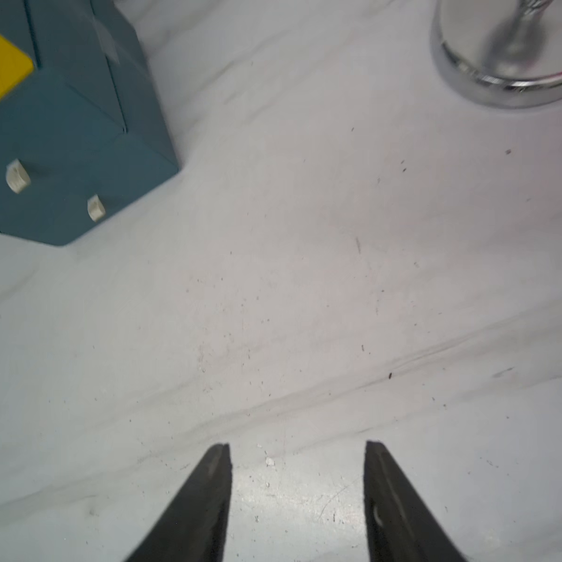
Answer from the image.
1. Along the direction of approach, how far does the drawer at <45, 127> lie ahead of the tips in cm?
about 20.7 cm
2. Horizontally speaking, is the drawer at <45, 127> right of the tool tip?
no
3. Find the gripper-frame vertical offset from the pointing axis to the drawer at <45, 127>. Use cm.
7.8 cm up
